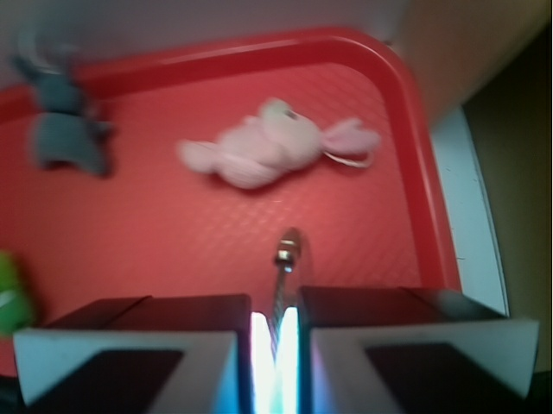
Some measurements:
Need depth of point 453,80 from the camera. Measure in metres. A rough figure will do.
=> 0.15
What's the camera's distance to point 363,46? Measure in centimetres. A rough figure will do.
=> 19
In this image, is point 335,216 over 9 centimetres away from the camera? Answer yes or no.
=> yes
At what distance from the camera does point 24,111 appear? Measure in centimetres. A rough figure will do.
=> 20
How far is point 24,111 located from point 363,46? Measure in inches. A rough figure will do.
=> 10
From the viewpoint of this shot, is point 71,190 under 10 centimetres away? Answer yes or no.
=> no
